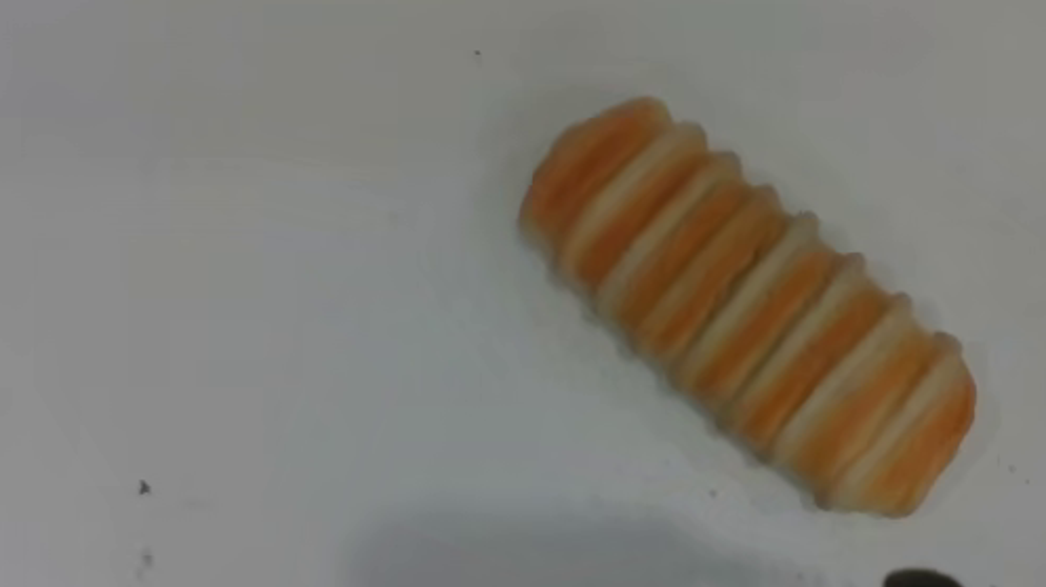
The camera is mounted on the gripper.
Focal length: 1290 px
The bread: how wide in inches? Just the number.
2.2
How long is the bread at its longest point in inches? Just the number.
5.2
Depth reading at the bread in inches? Just the number.
12.9
